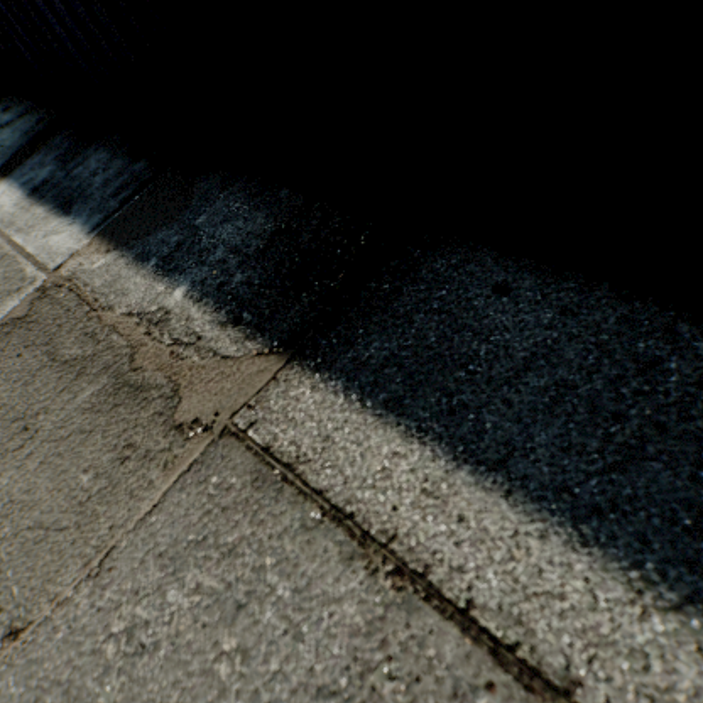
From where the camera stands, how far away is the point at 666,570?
1.24 metres

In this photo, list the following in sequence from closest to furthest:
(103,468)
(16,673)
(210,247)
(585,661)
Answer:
1. (585,661)
2. (16,673)
3. (103,468)
4. (210,247)

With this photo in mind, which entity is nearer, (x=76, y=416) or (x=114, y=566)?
(x=114, y=566)

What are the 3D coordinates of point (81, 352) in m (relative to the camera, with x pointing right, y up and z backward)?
(-1.33, -0.02, -2.71)

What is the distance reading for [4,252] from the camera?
377 centimetres

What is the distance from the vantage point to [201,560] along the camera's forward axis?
1.71 meters

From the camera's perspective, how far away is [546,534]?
139 centimetres

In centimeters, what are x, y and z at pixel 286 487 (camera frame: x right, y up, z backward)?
(-22, -46, -178)

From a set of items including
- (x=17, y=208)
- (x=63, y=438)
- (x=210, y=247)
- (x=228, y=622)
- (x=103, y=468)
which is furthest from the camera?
(x=17, y=208)

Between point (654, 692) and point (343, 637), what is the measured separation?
75 centimetres

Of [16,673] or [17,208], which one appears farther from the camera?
[17,208]

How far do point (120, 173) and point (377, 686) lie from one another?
3.67 m

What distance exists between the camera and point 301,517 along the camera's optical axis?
66.3 inches

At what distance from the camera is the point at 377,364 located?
1.98 meters

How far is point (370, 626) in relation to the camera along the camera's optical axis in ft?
4.57

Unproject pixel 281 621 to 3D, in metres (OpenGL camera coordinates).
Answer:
(-0.20, -0.79, -1.49)

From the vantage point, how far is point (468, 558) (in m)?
1.42

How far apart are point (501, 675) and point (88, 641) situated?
4.31 feet

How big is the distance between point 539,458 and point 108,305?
2328mm

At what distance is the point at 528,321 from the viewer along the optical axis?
6.12 feet

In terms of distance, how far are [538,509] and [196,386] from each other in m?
1.44

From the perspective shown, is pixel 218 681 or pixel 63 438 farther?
pixel 63 438

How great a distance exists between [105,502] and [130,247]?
5.47 feet
